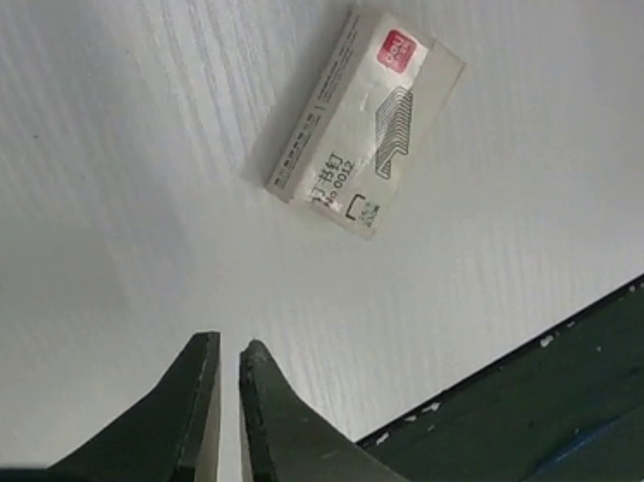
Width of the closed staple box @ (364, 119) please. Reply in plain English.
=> It's about 3.2 cm across.
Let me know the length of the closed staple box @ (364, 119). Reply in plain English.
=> That's around 5.1 cm.
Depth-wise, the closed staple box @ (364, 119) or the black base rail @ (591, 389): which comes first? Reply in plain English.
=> Should be the closed staple box.
